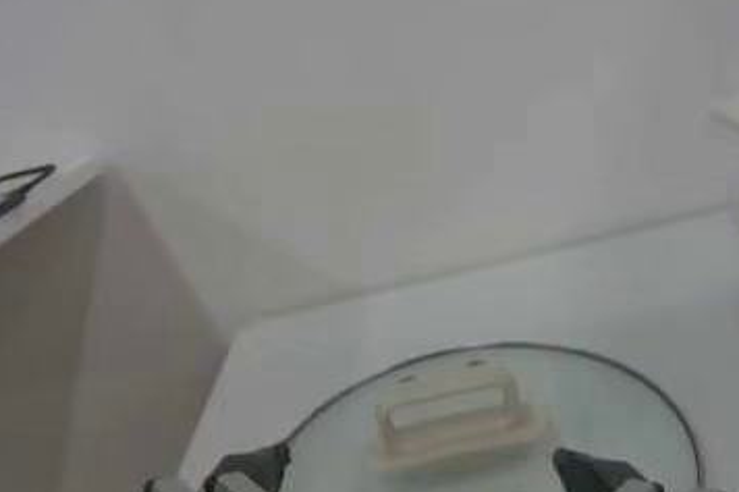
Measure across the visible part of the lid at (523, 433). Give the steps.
True size ≈ 26.9 cm
Opposite edges: (299, 429), (691, 436)
Size in the image = sqrt((691 - 299)^2 + (436 - 429)^2) = 392 px
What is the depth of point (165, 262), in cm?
69.0
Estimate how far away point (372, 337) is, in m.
0.613
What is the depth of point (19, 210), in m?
0.507
